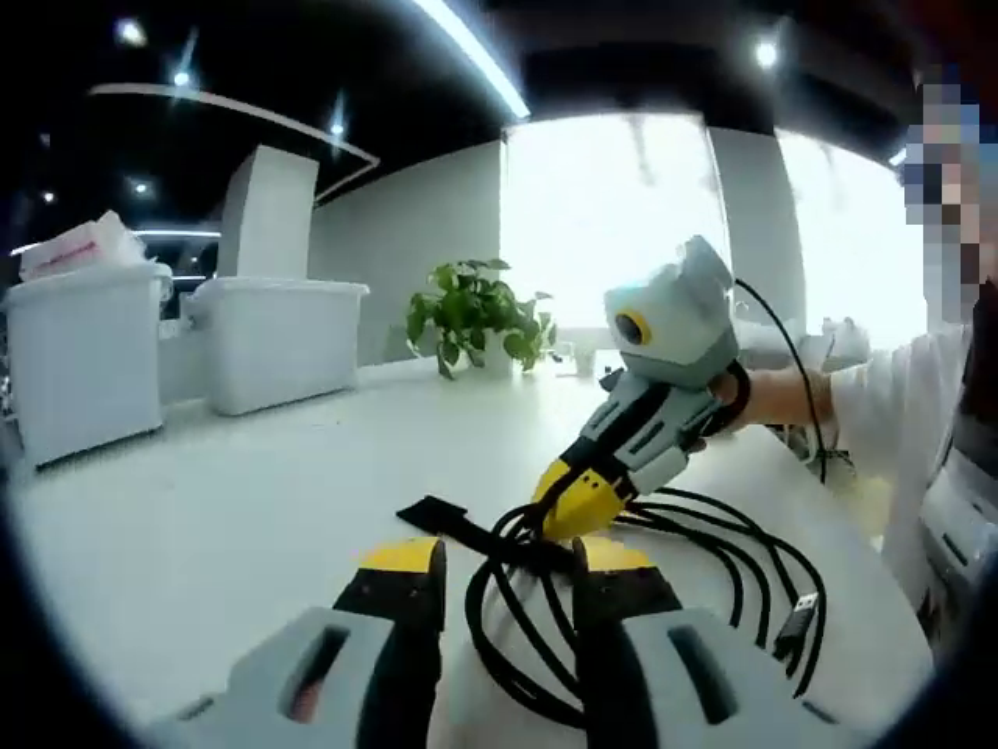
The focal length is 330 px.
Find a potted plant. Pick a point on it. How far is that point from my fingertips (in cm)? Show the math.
Where the fingertips would meet: pixel (503, 507), depth: about 12.4 cm
Potted plant: pixel (473, 311), depth: about 82.4 cm
Ahead = object depth - fingertip depth = 82.4 - 12.4 = 70.0 cm
Right of the fingertips: about -9.2 cm
Down from the fingertips: about -22.6 cm
Straight-line distance = sqrt(ahead^2 + right^2 + down^2) = sqrt(70.0^2 + (-9.2)^2 + (-22.6)^2) = 74.1 cm
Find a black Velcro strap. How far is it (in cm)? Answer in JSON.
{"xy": [434, 515], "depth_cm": 21.7}
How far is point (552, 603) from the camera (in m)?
0.133
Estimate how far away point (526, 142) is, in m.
2.370
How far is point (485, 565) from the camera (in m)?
0.160
